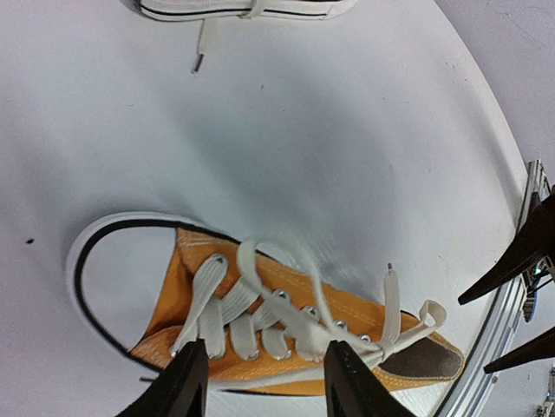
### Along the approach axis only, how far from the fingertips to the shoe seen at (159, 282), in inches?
About 1.2 inches

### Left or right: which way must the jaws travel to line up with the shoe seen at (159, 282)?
Left

